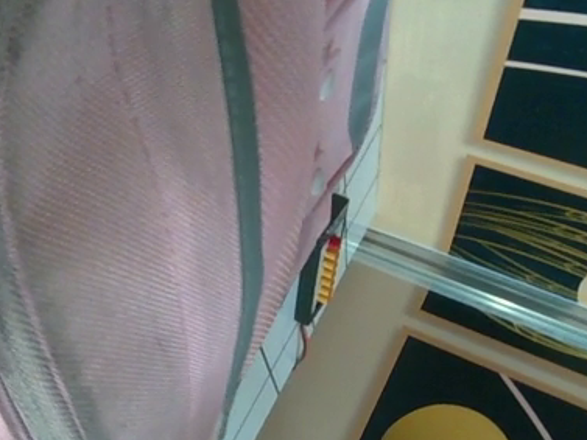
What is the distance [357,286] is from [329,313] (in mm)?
60

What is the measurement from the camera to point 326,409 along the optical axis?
83.3cm

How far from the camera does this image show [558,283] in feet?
2.788

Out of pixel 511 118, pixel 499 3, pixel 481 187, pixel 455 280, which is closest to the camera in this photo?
pixel 499 3

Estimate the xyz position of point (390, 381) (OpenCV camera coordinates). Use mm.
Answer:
(131, 223, 854)

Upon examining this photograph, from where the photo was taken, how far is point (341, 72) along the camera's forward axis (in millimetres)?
302

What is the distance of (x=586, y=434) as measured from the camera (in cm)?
81.5

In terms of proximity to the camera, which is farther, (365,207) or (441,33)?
(365,207)

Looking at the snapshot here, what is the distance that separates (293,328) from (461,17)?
0.367m

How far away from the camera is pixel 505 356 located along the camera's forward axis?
0.869 m

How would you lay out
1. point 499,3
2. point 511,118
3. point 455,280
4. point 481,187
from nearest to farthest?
point 499,3
point 511,118
point 481,187
point 455,280

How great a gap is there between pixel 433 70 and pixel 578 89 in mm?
129

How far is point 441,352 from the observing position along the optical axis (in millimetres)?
874

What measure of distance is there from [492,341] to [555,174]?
0.938 feet

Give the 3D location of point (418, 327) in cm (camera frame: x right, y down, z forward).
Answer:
(17.5, 15.3, 89.4)

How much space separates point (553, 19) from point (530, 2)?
0.025 meters

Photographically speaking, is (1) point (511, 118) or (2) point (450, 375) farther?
(2) point (450, 375)

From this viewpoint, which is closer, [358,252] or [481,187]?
[481,187]

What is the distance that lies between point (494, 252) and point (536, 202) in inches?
5.14

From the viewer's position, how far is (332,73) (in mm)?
287

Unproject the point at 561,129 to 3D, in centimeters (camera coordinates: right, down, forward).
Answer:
(25.5, -8.5, 63.8)

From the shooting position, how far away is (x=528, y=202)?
745 mm

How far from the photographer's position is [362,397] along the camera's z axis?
0.842 m
